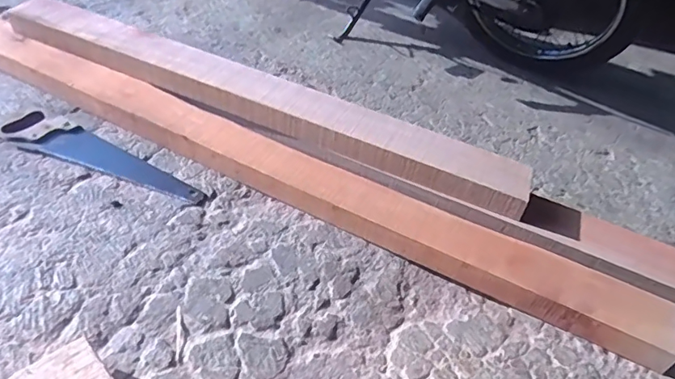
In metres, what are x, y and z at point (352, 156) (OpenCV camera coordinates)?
(0.034, -0.074, 1.110)

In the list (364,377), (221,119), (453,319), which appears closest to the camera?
(364,377)

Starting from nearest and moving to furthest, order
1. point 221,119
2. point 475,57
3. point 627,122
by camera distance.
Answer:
point 221,119
point 627,122
point 475,57

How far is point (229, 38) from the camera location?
5.090 ft

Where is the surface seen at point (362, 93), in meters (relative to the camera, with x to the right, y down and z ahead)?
(0.073, -0.280, 1.449)

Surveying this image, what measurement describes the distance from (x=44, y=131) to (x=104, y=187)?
8.99 inches

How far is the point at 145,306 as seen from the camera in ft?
2.804

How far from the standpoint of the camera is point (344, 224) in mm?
1030

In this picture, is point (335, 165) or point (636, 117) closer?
point (335, 165)

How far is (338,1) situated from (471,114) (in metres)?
0.676

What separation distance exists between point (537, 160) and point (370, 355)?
2.438ft

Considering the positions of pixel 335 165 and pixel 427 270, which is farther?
pixel 335 165

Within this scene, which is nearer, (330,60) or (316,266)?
(316,266)

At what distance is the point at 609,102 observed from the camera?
1.533 meters

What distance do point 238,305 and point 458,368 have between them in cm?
39.9

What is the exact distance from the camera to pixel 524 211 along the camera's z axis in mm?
1008

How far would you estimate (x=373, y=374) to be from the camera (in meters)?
0.828

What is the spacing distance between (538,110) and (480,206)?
2.016ft

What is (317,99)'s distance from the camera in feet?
3.853

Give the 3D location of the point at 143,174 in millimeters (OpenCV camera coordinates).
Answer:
(-432, -32, 1095)

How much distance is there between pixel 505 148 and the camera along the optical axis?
134.7 cm

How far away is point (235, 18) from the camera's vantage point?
167.1cm

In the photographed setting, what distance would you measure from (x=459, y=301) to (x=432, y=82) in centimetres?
75.1
